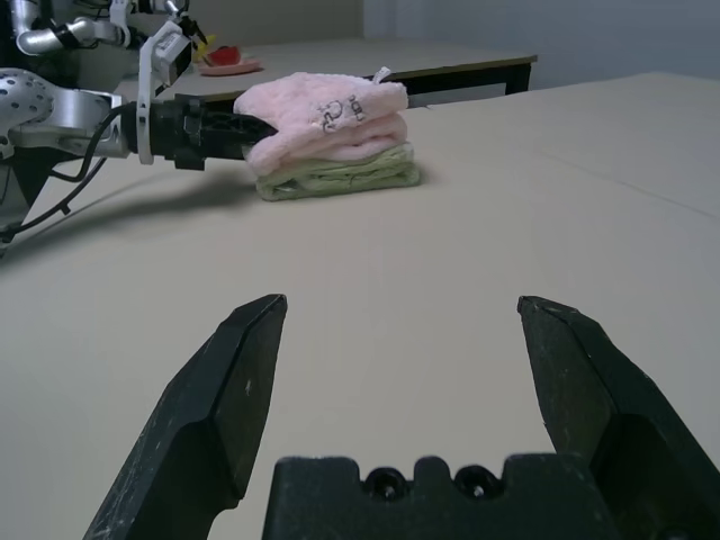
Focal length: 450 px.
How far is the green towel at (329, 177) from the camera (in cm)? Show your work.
Physical span: about 17.4 cm
Opposite edges: (258, 190), (413, 163)
Span in pixels = sqrt((413 - 258)^2 + (190 - 163)^2) = 157 px
Depth = focal length * physical span / span in pixels = 450 * 17.4 / 157 = 49.9 cm
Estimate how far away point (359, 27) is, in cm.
248.9
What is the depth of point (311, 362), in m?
0.257
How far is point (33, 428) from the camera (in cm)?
23.1
